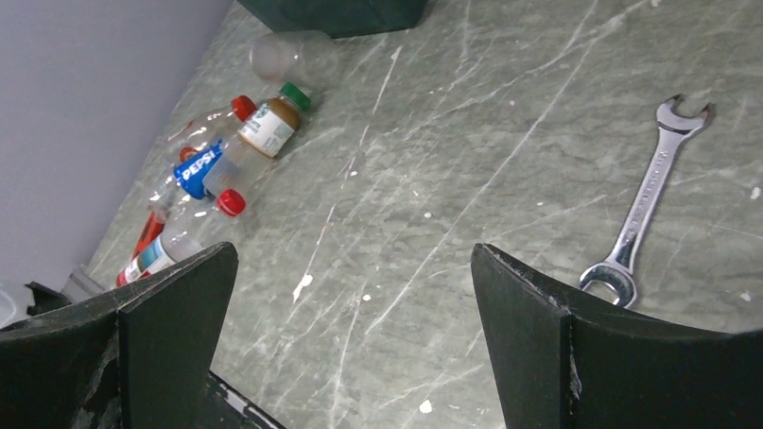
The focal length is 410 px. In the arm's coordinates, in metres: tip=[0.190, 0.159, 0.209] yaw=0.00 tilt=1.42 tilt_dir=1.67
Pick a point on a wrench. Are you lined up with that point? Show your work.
Wrench: at (678, 127)
Going straight down, the gripper lands at: (513, 342)
Offset right in the picture ≈ 0.143 m
Offset up in the picture ≈ 0.135 m
Picture right, in the arm's axes = (cos(yaw), sin(yaw)) = (cos(0.00), sin(0.00)) = (1.000, 0.000)
Picture up, in the arm's axes = (-sin(yaw), cos(yaw)) = (0.000, 1.000)
Move = offset right × picture right + offset up × picture up = 0.143 × (1.000, 0.000) + 0.135 × (0.000, 1.000) = (0.143, 0.135) m
New position = tip + move = (0.190, 0.159) + (0.143, 0.135) = (0.333, 0.294) m
Length of the move = √(0.143² + 0.135²) = 0.197 m
Lined up (within 0.02 m)? 0.197 ≥ 0.02, so no
